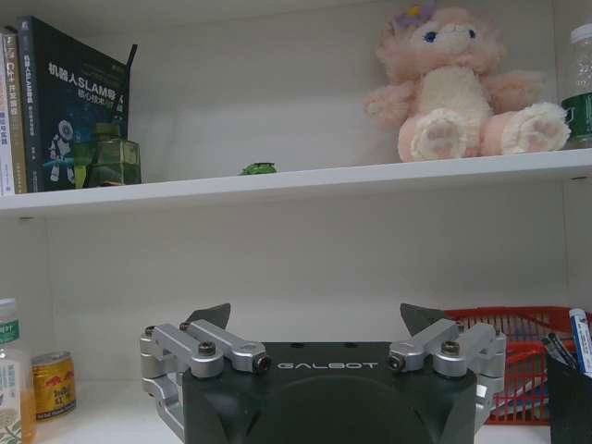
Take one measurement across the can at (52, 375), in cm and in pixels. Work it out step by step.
Actual span ≈ 9.7 cm
Edge pixels: (51, 352), (55, 415)
Span in pixels = sqrt((55 - 51)^2 + (415 - 352)^2) = 63 px
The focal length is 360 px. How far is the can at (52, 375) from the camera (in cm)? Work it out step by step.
Distance from the camera = focal length * actual span / span in pixels = 360 * 9.7 / 63 = 55.4 cm
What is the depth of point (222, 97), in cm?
67.1
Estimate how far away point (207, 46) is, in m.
0.67
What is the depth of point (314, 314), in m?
0.66
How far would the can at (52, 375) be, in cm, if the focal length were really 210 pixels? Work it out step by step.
Distance from the camera = focal length * actual span / span in pixels = 210 * 9.7 / 63 = 32.3 cm
